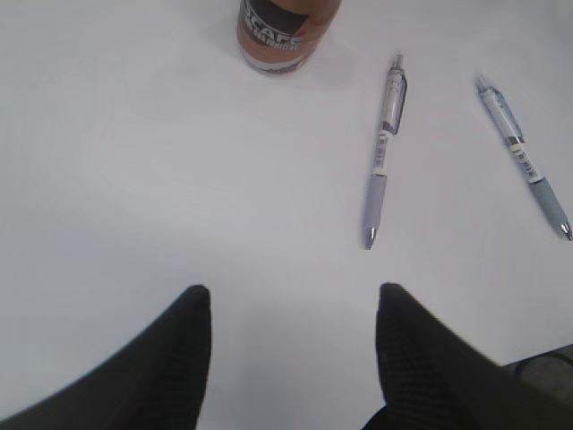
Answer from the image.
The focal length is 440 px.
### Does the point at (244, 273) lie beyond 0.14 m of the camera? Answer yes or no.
yes

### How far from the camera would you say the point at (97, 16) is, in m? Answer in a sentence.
The point at (97, 16) lies at roughly 0.283 m from the camera.

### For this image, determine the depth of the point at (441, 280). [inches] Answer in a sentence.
The point at (441, 280) lies at roughly 12.5 in from the camera.

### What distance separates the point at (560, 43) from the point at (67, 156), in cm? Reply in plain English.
Straight-line distance, the point at (560, 43) to the point at (67, 156): 37.4 cm.

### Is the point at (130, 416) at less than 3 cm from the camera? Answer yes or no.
no

